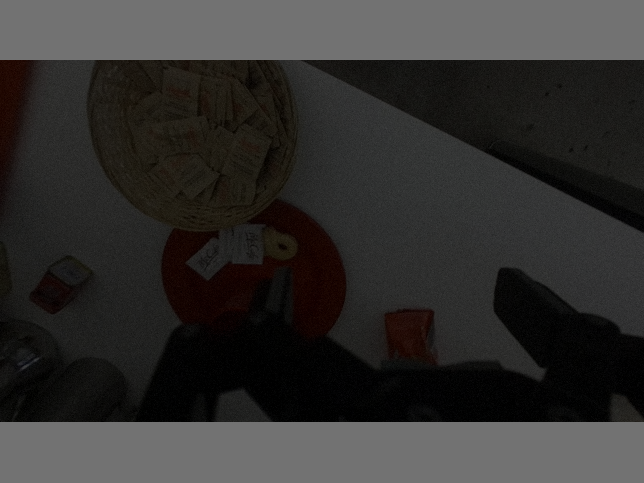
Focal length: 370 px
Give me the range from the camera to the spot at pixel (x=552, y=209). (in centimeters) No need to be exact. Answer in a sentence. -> The camera is separated from the spot at pixel (x=552, y=209) by 45cm.
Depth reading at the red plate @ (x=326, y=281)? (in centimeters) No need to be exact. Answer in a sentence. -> The red plate @ (x=326, y=281) has a depth from the camera of 51cm.
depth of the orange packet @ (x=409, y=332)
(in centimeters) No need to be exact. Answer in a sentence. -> Measured from the camera, the orange packet @ (x=409, y=332) is 48cm away.
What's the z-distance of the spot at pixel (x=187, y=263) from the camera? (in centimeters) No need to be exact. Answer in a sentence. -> The distance between the lens and the spot at pixel (x=187, y=263) is 51cm.
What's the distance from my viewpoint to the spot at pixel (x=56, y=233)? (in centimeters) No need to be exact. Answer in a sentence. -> Along the camera's viewing axis, the spot at pixel (x=56, y=233) is 52cm out.
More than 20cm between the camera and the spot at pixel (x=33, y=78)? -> yes
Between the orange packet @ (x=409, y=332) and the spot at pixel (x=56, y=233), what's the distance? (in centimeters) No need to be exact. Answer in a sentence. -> distance from the orange packet @ (x=409, y=332) to the spot at pixel (x=56, y=233) is roughly 51cm
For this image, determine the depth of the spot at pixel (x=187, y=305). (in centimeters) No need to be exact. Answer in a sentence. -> Looking through the camera, the spot at pixel (x=187, y=305) is about 53cm away.
